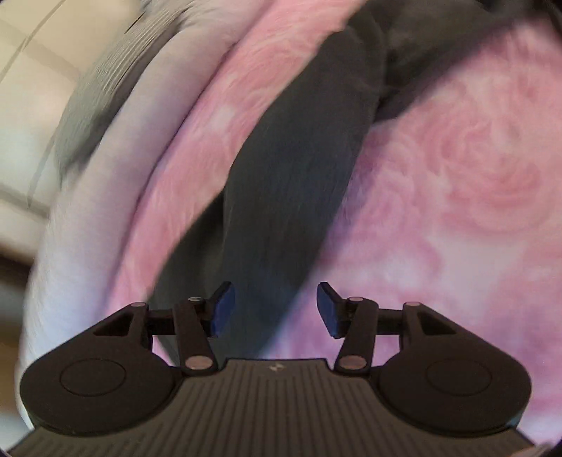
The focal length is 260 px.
Q: Quick one: point [231, 30] or point [437, 94], which is farther out from the camera?
A: Point [231, 30].
Q: Please report the distance between the lens and point [466, 229].
A: 161mm.
Q: What's the distance from my viewpoint to point [401, 239]?
A: 184mm.
